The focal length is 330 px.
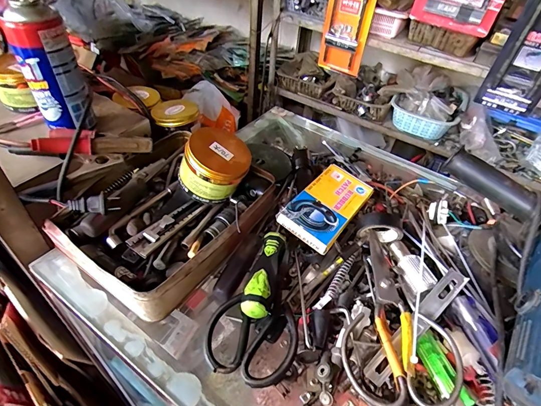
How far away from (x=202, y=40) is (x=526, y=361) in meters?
1.57

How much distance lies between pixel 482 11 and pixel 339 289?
82.8 cm

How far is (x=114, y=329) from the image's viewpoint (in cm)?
35.4

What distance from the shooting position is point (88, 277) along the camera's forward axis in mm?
392

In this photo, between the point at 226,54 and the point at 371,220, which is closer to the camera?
the point at 371,220

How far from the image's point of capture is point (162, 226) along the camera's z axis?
39.1 centimetres

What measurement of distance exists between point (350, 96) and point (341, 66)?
0.15m

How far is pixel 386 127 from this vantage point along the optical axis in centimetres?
117.2

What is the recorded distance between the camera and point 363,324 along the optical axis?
1.184 ft

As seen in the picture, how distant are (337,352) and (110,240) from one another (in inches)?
11.05

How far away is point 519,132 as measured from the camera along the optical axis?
3.650 feet

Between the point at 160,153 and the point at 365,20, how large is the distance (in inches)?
30.71

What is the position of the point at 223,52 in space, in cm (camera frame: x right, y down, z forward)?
(-20.8, -66.8, 145.6)

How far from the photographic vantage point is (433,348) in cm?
34.2

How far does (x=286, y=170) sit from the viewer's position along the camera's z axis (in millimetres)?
545

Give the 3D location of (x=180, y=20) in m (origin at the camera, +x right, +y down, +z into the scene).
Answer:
(-0.451, -0.913, 1.644)

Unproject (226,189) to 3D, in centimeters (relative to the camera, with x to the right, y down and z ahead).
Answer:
(-5.7, -1.7, 42.4)

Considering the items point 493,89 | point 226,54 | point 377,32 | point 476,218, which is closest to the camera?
point 476,218

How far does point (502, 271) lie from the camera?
415mm

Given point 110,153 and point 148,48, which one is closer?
point 110,153

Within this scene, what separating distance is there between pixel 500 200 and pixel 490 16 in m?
0.66

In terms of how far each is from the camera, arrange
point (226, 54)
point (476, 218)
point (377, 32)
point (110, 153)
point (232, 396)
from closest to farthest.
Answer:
point (232, 396), point (110, 153), point (476, 218), point (377, 32), point (226, 54)
